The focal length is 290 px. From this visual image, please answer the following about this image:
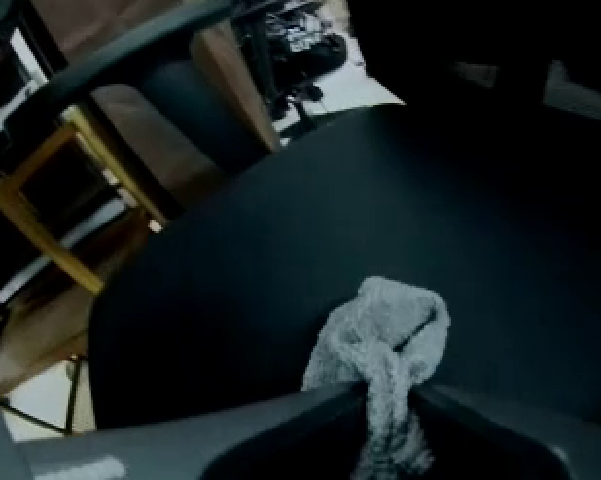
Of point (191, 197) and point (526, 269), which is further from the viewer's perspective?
point (191, 197)

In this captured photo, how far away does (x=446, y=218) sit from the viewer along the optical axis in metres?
0.181

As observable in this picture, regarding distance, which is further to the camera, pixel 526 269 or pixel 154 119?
pixel 154 119

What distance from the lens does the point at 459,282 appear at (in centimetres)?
14.6

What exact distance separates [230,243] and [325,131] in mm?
172

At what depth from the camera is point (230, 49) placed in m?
0.644

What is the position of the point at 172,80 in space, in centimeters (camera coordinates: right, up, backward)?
(-13.6, 15.5, -28.2)

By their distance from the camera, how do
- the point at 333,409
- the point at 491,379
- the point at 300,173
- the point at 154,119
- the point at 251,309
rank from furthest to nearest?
the point at 154,119, the point at 300,173, the point at 251,309, the point at 491,379, the point at 333,409

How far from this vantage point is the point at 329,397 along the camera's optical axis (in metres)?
0.084

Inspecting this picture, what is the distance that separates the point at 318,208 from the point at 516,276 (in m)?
0.155

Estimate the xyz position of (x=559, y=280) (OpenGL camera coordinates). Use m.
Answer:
(0.138, -0.024, -0.118)

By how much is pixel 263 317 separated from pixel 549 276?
17.4cm

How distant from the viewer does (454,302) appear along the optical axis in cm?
14.0

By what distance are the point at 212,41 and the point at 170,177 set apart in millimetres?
284

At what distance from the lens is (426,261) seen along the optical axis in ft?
0.542

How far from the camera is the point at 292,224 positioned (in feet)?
0.776

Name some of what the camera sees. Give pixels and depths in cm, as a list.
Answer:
- seat (592,263): 11.4 cm
- cloth (388,331): 10.1 cm

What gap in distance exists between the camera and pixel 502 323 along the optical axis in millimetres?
120
